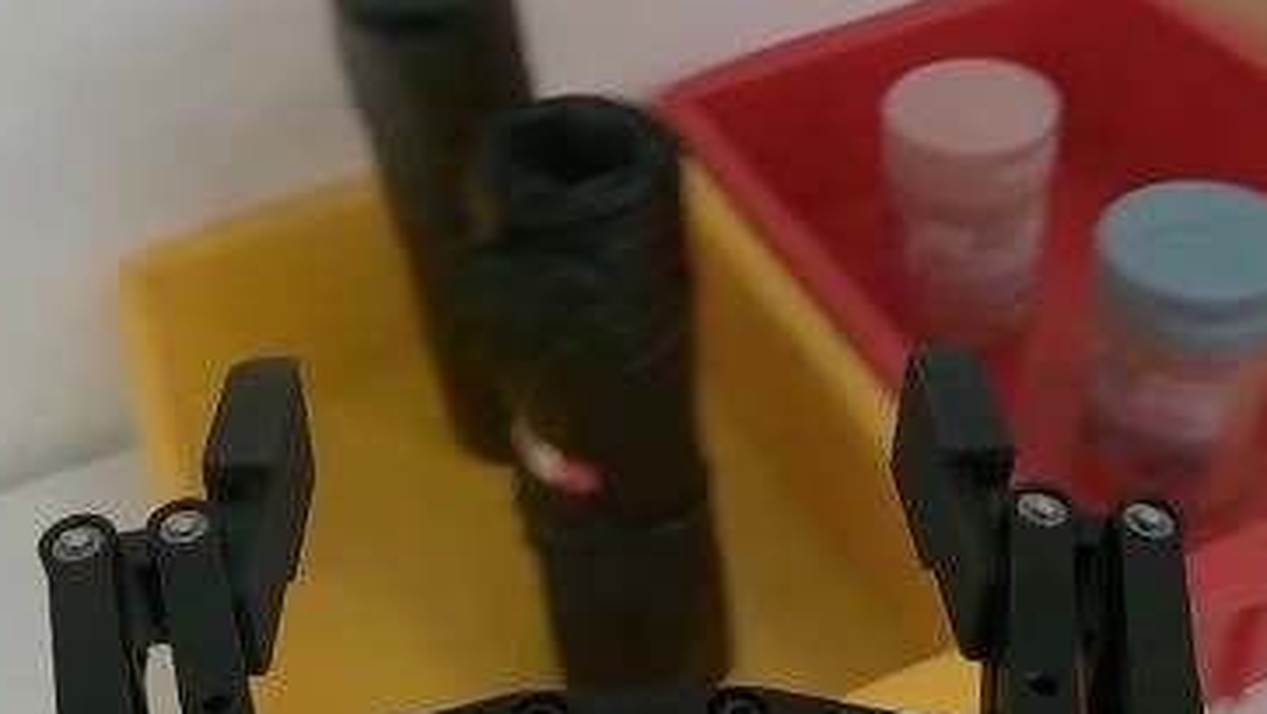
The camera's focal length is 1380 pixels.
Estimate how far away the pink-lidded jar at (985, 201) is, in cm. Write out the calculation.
True span ≈ 4.5 cm
Opposite edges: (894, 201), (1044, 201)
Span in the image = 1044 - 894 = 150 px
Depth = focal length × true span / span in the image = 1380 × 4.5 / 150 = 41.4 cm
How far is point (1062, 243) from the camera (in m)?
0.496
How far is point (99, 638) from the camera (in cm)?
13.9
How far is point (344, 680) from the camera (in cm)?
39.1
